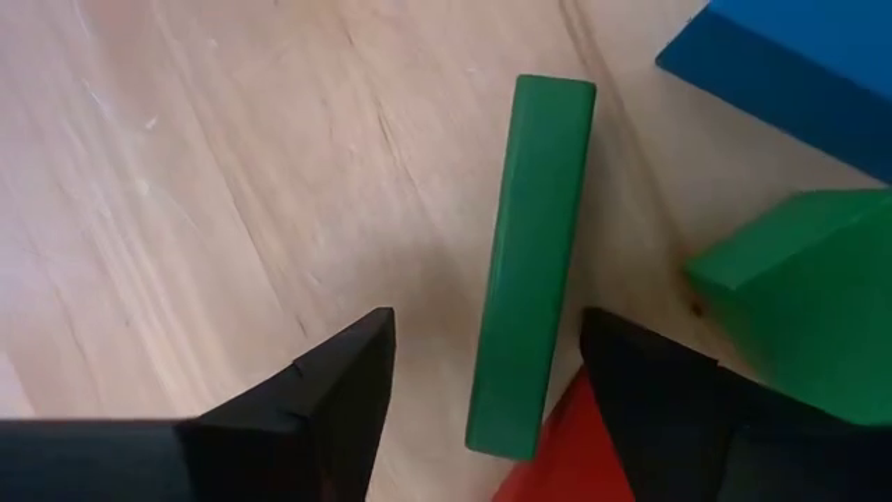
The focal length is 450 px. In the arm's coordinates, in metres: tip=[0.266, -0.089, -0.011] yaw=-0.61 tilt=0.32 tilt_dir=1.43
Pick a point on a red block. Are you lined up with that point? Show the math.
Red block: at (559, 453)
Where the gripper would land: (491, 334)
Gap right in the picture ≈ 0.017 m
Gap up in the picture ≈ -0.027 m
Picture right, in the arm's axes = (cos(yaw), sin(yaw)) = (cos(-0.61), sin(-0.61)) = (0.820, -0.573)
Picture up, in the arm's axes = (-sin(yaw), cos(yaw)) = (0.573, 0.820)
Move = gap right · picture right + gap up · picture up = 0.017 · (0.820, -0.573) + (-0.027) · (0.573, 0.820) = (-0.002, -0.032) m
New position = tip + move = (0.266, -0.089) + (-0.002, -0.032) = (0.264, -0.121) m
Distance to move = √((-0.002)² + (-0.032)²) = 0.032 m
Lined up (within 0.02 m)? 0.032 ≥ 0.02, so no
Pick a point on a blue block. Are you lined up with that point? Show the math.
Blue block: at (795, 63)
Where the gripper would land: (491, 334)
Gap right in the picture ≈ 0.048 m
Gap up in the picture ≈ 0.050 m
Picture right, in the arm's axes = (cos(yaw), sin(yaw)) = (cos(-0.61), sin(-0.61)) = (0.820, -0.573)
Picture up, in the arm's axes = (-sin(yaw), cos(yaw)) = (0.573, 0.820)
Move = gap right · picture right + gap up · picture up = 0.048 · (0.820, -0.573) + 0.050 · (0.573, 0.820) = (0.068, 0.013) m
New position = tip + move = (0.266, -0.089) + (0.068, 0.013) = (0.334, -0.076) m
Distance to move = √(0.068² + 0.013²) = 0.069 m
Lined up (within 0.02 m)? 0.069 ≥ 0.02, so no
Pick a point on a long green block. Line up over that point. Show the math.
Long green block: at (531, 251)
Where the gripper would land: (491, 334)
Gap right in the picture ≈ 0.010 m
Gap up in the picture ≈ 0.021 m
Picture right, in the arm's axes = (cos(yaw), sin(yaw)) = (cos(-0.61), sin(-0.61)) = (0.820, -0.573)
Picture up, in the arm's axes = (-sin(yaw), cos(yaw)) = (0.573, 0.820)
Move = gap right · picture right + gap up · picture up = 0.010 · (0.820, -0.573) + 0.021 · (0.573, 0.820) = (0.020, 0.011) m
New position = tip + move = (0.266, -0.089) + (0.020, 0.011) = (0.286, -0.078) m
Distance to move = √(0.020² + 0.011²) = 0.023 m
Lined up before the move (within 0.02 m)? 0.023 ≥ 0.02, so no
